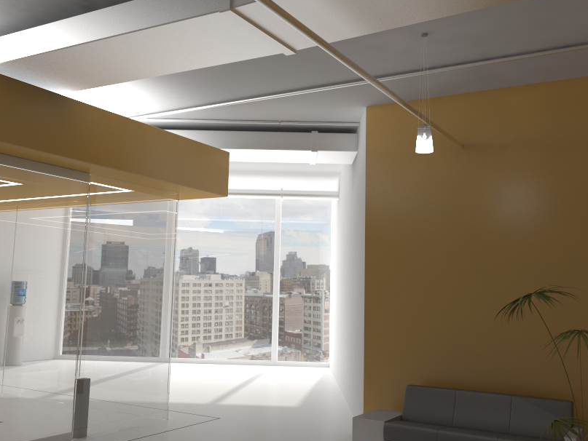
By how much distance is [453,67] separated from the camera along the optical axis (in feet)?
24.3

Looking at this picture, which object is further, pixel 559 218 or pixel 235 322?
pixel 235 322

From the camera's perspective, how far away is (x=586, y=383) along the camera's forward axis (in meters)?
7.41

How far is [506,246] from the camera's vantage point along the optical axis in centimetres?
800

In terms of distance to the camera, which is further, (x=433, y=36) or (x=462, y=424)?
(x=462, y=424)

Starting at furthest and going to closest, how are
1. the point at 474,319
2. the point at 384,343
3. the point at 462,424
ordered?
the point at 384,343, the point at 474,319, the point at 462,424

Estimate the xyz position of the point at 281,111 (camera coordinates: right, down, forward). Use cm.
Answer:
(-18, -161, 951)

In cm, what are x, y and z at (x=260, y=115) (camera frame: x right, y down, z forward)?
(-51, -159, 972)

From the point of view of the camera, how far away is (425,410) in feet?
25.6

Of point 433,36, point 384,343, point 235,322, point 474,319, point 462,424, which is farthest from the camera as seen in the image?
point 235,322

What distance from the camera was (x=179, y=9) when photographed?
5.23m

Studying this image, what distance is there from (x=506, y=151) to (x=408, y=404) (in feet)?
11.0

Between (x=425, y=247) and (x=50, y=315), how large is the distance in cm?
474

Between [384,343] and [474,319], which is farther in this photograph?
[384,343]

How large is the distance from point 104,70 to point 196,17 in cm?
179

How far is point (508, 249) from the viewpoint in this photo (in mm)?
7988

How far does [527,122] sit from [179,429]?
5.99 meters

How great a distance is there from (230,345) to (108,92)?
31.0ft

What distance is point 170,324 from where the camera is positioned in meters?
9.37

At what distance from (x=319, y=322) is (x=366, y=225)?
827 centimetres

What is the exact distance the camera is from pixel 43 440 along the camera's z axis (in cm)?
742

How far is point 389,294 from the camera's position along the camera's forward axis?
8.69 m

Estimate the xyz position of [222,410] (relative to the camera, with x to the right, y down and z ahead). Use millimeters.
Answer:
(-1123, 2975, 10187)
